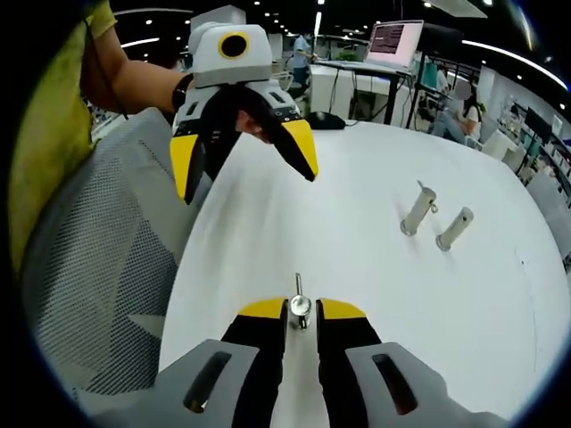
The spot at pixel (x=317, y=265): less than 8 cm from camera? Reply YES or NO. NO
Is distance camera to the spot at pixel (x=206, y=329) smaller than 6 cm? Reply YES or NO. NO
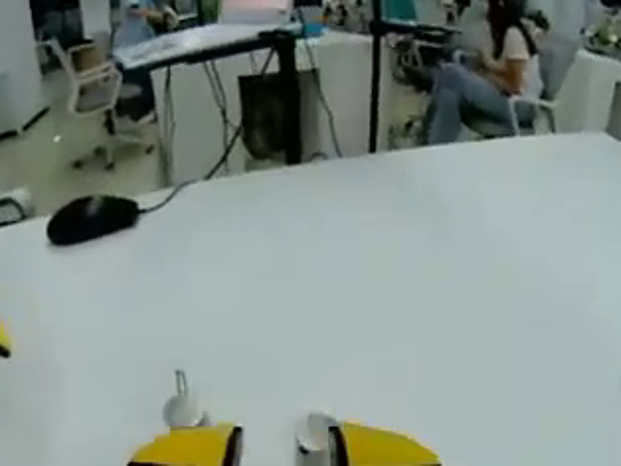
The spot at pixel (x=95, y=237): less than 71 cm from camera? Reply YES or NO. YES
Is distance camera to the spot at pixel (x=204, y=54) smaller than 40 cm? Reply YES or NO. NO
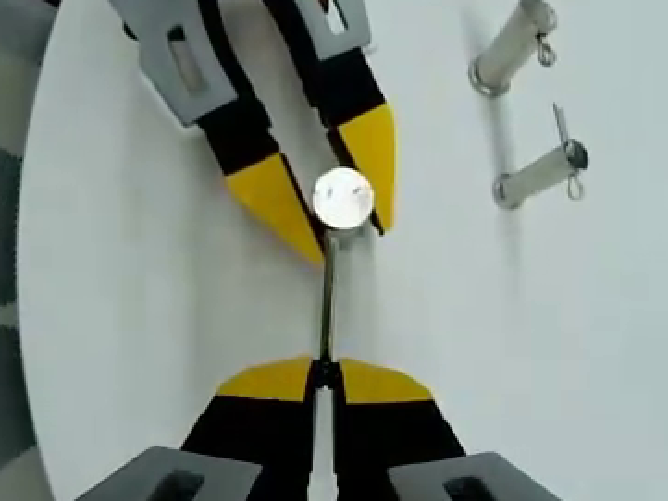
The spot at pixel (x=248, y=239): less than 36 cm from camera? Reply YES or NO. YES
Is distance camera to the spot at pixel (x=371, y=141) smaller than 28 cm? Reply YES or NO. YES
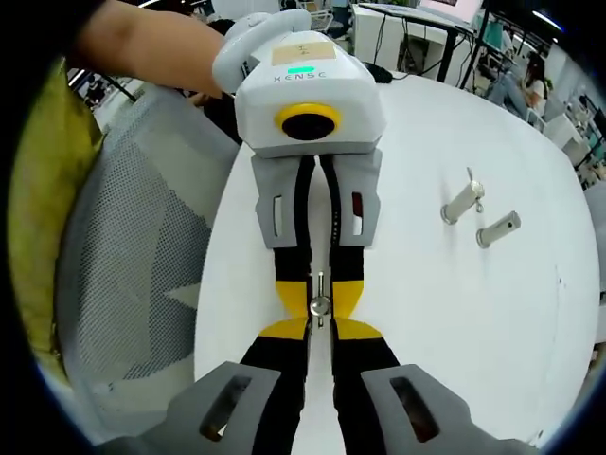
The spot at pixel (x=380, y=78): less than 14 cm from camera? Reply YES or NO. NO
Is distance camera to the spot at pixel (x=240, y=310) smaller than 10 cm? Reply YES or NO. NO
